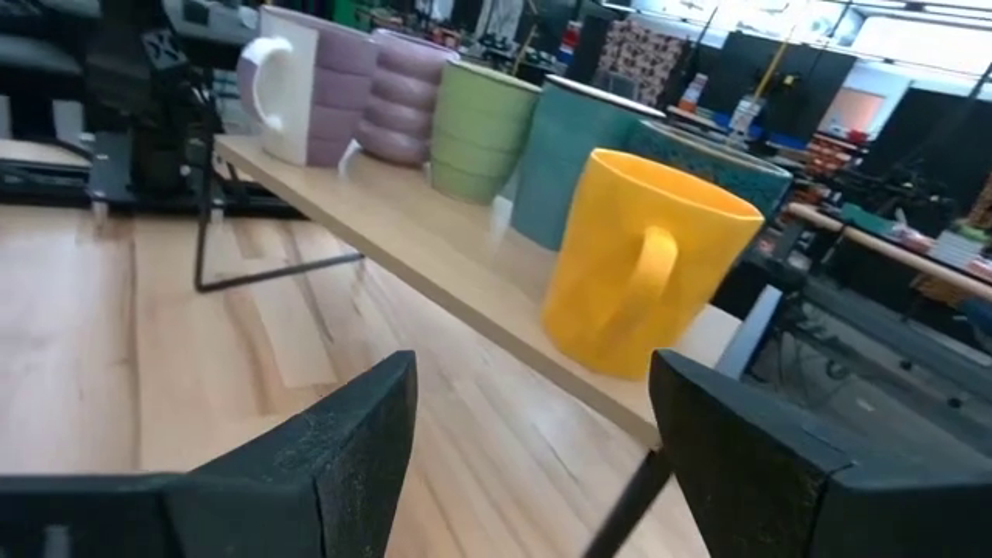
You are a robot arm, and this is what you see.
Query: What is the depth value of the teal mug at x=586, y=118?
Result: 34.5 centimeters
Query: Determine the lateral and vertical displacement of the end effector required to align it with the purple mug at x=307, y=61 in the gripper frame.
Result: Left 13.9 centimeters, up 7.7 centimeters
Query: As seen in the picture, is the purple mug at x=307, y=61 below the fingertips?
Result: No
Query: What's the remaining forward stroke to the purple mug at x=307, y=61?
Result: 28.0 centimeters
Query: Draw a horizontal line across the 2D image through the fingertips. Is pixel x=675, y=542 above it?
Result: No
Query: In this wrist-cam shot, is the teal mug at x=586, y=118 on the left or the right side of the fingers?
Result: Right
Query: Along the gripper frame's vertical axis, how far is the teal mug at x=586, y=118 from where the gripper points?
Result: Up 4.0 centimeters
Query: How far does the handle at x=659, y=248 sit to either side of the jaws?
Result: Right 5.8 centimeters
